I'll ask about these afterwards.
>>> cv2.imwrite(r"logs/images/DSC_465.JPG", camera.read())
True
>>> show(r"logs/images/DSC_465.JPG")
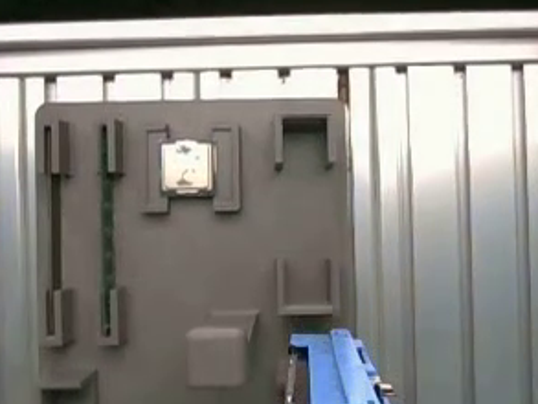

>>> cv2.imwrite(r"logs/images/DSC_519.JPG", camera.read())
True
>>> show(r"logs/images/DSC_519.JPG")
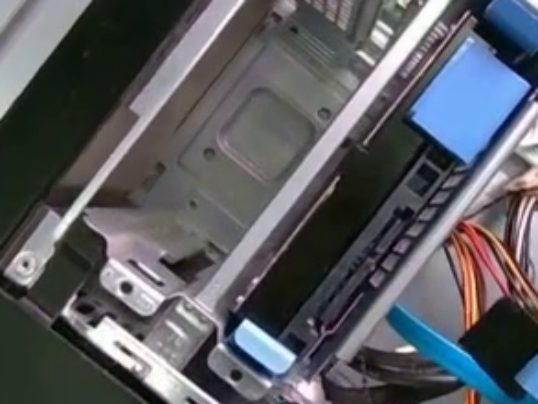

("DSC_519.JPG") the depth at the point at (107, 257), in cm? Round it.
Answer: approx. 19 cm
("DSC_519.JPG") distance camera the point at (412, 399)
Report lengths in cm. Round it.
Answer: approx. 27 cm
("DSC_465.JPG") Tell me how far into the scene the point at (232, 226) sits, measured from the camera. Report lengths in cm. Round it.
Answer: approx. 48 cm
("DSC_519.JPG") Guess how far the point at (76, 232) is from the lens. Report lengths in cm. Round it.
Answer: approx. 18 cm
